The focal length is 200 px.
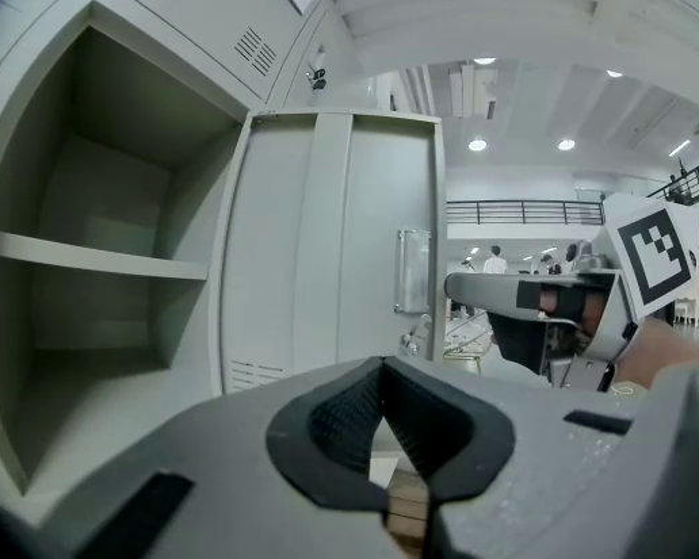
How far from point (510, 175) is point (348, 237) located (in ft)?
23.045

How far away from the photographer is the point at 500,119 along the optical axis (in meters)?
3.052

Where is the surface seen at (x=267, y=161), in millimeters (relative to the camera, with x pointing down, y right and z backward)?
(-146, -108, -230)

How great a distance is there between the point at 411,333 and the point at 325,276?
0.109 metres

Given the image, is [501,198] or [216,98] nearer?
[216,98]

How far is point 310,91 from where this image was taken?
305mm

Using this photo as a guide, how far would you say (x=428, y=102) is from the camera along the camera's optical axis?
10.504 ft

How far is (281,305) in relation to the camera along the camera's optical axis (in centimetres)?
22.4

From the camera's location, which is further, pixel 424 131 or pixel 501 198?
pixel 501 198

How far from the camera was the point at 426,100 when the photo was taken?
318.7cm

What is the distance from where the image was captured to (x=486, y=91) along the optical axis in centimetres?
251.1

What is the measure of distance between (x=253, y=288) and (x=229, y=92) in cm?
24.8

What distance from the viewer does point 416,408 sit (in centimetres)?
7.6

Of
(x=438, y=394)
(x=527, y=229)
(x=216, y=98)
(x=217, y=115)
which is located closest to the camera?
(x=438, y=394)

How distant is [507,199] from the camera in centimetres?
462.4

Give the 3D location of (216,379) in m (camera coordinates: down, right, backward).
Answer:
(0.119, -0.158, -0.215)

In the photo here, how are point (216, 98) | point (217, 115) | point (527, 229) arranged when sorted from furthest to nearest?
point (527, 229) → point (217, 115) → point (216, 98)

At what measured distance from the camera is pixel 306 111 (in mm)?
209

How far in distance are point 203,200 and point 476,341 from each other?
1477 millimetres

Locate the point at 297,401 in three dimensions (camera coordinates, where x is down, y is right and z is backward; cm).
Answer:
(4.2, -1.8, -6.6)

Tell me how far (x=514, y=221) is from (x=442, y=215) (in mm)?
6580

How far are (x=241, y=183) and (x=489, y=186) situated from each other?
6.810 metres

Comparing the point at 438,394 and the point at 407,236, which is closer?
the point at 438,394
